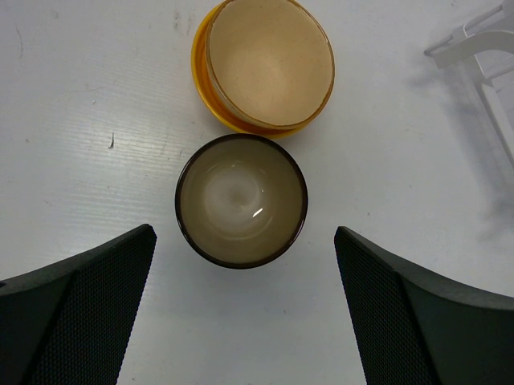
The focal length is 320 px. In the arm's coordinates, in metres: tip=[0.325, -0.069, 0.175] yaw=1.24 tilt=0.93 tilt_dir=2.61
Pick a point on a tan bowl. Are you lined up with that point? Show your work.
Tan bowl: pixel (242, 192)
Going straight down, the gripper lands at: (208, 215)
Offset right in the picture ≈ 0.032 m
Offset up in the picture ≈ 0.023 m
Picture right, in the arm's axes = (cos(yaw), sin(yaw)) = (cos(1.24), sin(1.24)) = (0.325, 0.946)
Picture up, in the arm's axes = (-sin(yaw), cos(yaw)) = (-0.946, 0.325)
Move = offset right × picture right + offset up × picture up = 0.032 × (0.325, 0.946) + 0.023 × (-0.946, 0.325) = (-0.011, 0.038) m
New position = tip + move = (0.325, -0.069) + (-0.011, 0.038) = (0.314, -0.031) m
Length of the move = √((-0.011)² + 0.038²) = 0.040 m
Lined up (within 0.02 m)? 0.040 ≥ 0.02, so no
